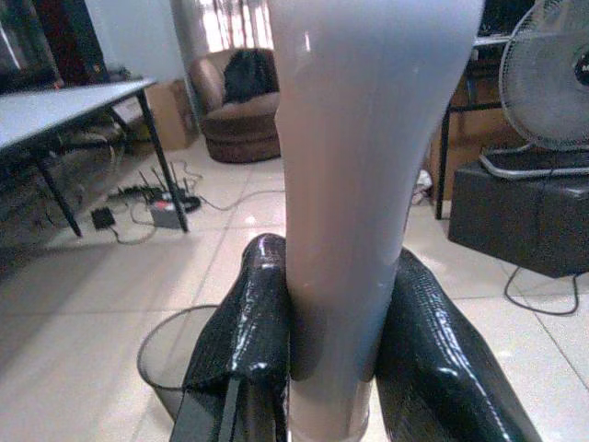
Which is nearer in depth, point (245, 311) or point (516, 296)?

point (245, 311)

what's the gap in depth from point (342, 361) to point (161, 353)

76.7 cm

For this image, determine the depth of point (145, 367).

77.3 cm

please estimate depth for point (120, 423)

91.6 cm

